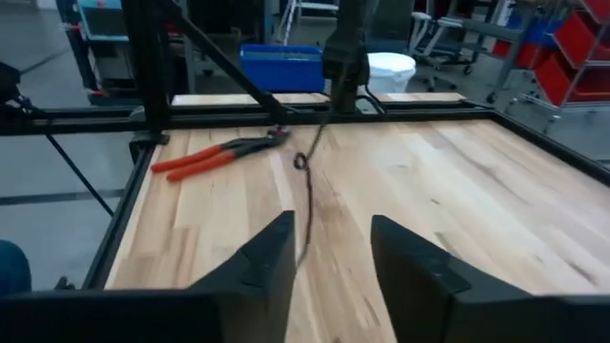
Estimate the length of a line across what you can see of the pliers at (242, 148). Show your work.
Actual span ≈ 20.3 cm
Edge pixels: (173, 170), (288, 135)
Span in the image = √((288 - 173)² + (170 - 135)²) = 120 px
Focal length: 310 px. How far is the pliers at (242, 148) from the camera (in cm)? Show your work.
Depth = focal length × actual span / span in the image = 310 × 20.3 / 120 = 52.4 cm
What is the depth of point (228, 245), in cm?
34.3
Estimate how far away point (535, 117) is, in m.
2.84
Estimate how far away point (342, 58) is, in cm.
56.2
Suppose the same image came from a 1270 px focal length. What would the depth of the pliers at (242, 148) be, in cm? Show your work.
Depth = focal length × actual span / span in the image = 1270 × 20.3 / 120 = 214.8 cm
